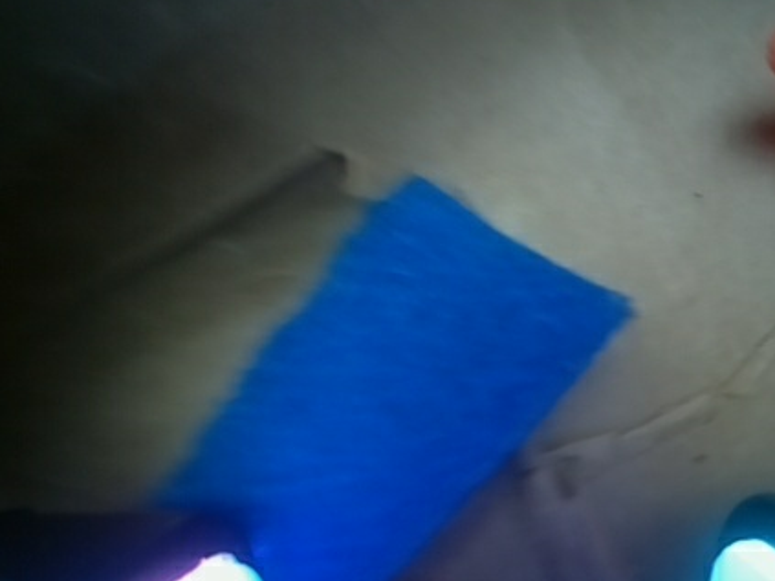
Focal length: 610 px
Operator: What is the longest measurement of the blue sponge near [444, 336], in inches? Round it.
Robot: 2 inches
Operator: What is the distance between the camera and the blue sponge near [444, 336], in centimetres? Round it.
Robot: 7 centimetres
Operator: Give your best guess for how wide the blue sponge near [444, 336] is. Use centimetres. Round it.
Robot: 3 centimetres
